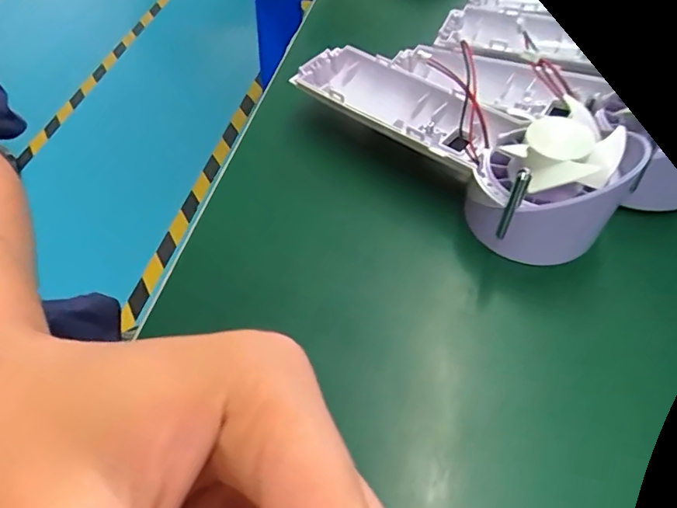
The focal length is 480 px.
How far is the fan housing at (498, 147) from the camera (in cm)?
24.5
